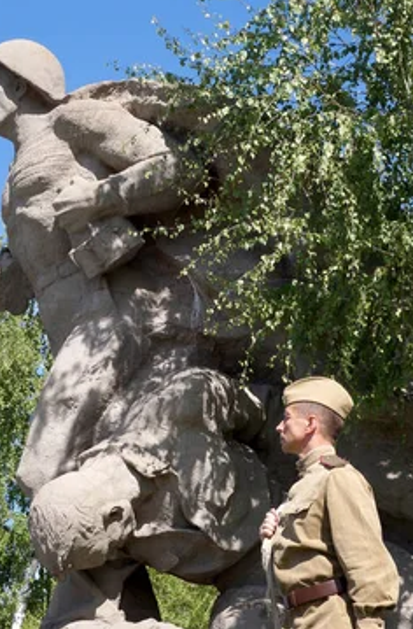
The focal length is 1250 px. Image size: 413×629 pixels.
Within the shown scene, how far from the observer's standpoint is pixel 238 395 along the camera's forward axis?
7.07 m

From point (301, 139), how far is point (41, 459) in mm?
2295

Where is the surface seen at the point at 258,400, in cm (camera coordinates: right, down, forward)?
(30, 49, 724)

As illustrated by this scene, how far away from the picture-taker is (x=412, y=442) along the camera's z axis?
23.6 ft

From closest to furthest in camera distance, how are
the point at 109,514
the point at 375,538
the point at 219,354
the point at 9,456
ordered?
the point at 375,538 → the point at 109,514 → the point at 219,354 → the point at 9,456

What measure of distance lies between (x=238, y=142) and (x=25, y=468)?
2229 millimetres

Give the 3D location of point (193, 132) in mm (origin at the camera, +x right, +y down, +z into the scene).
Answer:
(-79, -1092, 7456)

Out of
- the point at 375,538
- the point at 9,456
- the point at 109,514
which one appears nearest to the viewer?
the point at 375,538

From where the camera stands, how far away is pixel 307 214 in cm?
692

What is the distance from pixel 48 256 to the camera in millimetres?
7586

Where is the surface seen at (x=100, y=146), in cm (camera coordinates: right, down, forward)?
(-64, -101, 749)

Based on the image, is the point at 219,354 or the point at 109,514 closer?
the point at 109,514

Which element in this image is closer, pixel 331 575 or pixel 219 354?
pixel 331 575

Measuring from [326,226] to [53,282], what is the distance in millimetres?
1771

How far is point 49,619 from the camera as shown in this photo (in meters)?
6.60

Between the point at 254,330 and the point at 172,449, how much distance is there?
98 centimetres

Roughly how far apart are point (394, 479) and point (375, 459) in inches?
6.2

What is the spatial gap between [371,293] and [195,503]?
1497 millimetres

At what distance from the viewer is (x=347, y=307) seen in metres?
6.83

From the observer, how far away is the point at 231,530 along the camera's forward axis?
6.66 m

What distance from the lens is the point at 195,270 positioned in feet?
23.8

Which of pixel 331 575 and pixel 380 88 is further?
pixel 380 88

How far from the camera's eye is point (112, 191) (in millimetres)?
7240
